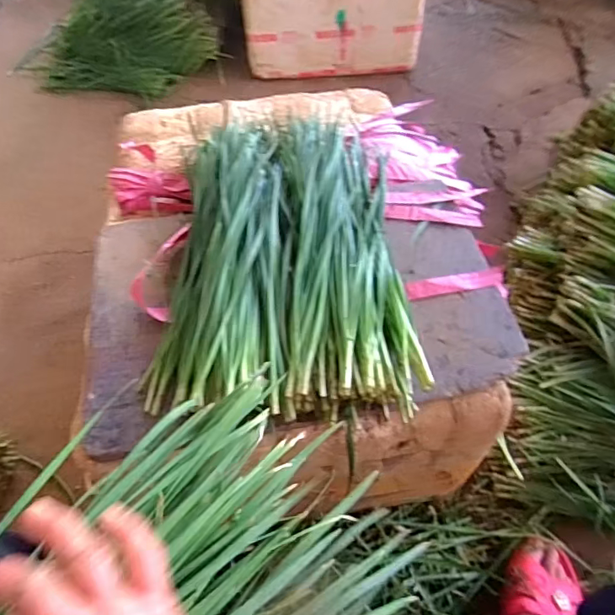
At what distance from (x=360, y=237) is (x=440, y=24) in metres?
1.162

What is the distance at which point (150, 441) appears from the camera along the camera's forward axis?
1.155ft

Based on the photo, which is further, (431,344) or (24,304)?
(24,304)

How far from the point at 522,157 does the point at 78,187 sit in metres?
0.976

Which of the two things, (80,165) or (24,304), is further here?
(80,165)

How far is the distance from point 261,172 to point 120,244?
185 mm

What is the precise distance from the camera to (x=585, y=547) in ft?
2.134

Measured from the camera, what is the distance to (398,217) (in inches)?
22.97

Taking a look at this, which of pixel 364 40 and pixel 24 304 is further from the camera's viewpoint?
pixel 364 40

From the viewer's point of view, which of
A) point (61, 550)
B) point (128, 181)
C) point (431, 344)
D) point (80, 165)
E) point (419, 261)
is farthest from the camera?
point (80, 165)

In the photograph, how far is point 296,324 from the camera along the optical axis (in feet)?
1.468

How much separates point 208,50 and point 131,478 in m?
1.199

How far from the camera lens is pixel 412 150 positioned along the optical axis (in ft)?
2.242

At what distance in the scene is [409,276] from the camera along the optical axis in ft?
1.761

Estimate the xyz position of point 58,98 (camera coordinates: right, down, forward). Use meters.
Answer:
(-0.634, -0.531, 1.256)

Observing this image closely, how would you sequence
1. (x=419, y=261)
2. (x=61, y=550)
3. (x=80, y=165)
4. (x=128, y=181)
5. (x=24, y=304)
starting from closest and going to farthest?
1. (x=61, y=550)
2. (x=419, y=261)
3. (x=128, y=181)
4. (x=24, y=304)
5. (x=80, y=165)

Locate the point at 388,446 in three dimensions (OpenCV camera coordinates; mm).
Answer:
(82, 141, 498)

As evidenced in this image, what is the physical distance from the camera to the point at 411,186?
0.602 meters

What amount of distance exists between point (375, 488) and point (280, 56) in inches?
41.64

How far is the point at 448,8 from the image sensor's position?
1.430m

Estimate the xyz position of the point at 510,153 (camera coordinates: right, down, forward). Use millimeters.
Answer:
(457, -345, 1107)

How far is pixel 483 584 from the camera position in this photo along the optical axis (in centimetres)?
62.2

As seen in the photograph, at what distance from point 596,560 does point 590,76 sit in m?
1.096
